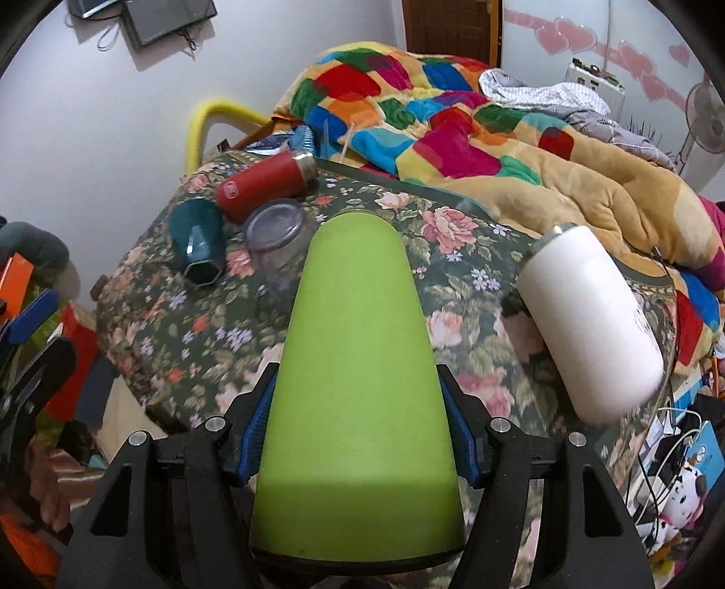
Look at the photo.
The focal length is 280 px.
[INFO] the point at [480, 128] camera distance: 0.50 metres
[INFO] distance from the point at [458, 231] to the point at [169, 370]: 0.34 metres
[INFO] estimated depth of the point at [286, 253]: 0.20 metres
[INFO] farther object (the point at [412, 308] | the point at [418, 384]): The point at [412, 308]
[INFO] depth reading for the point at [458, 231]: 0.27 metres
